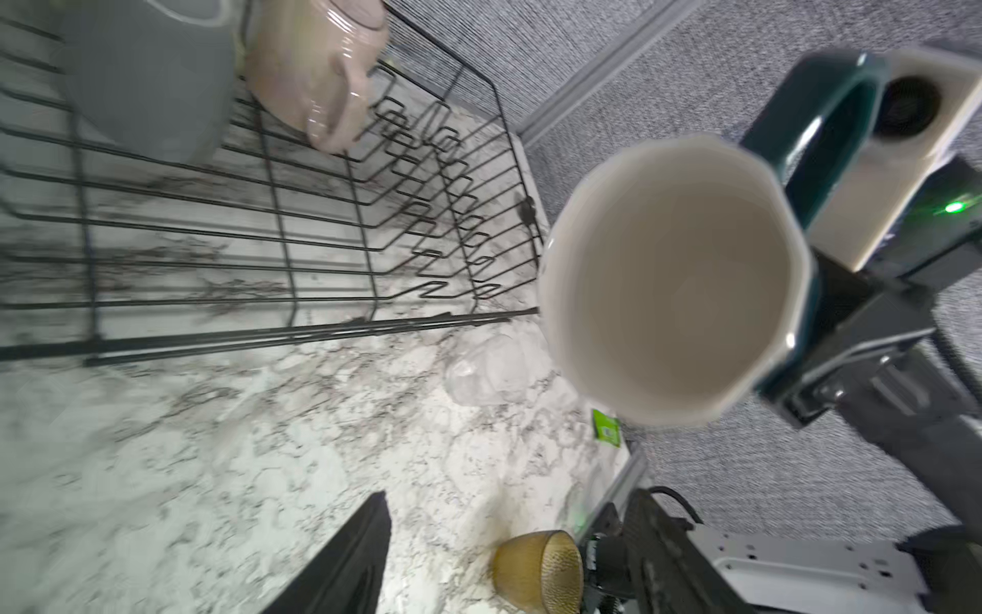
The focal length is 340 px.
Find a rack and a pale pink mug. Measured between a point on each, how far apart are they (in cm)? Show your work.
Rack: at (281, 244), depth ≈ 30.7 cm
Pale pink mug: at (318, 45), depth ≈ 26.9 cm
Offset in the image plane ≈ 14.9 cm
Depth offset = 30.7 - 26.9 = 3.8 cm
Distance = sqrt(offset in the image plane^2 + depth offset^2) = sqrt(14.9^2 + 3.8^2) = 15.4 cm
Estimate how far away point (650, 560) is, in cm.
7.1
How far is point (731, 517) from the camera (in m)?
0.666
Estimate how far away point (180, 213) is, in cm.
25.9
